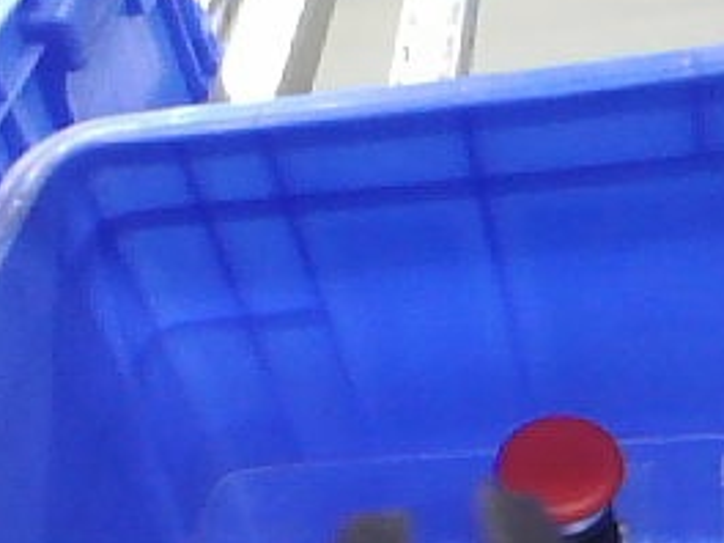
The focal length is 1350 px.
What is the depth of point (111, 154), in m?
0.435
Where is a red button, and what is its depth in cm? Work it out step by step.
Pixel: (555, 459)
Opposite edges: (515, 431), (613, 498)
Span in the image = √((613 − 515)² + (498 − 431)²) = 119 px
Physical span ≈ 3.6 cm
Depth = focal length × physical span ÷ span in the image = 1350 × 3.6 ÷ 119 = 40.8 cm
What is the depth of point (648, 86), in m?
0.398
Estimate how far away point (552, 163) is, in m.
0.419
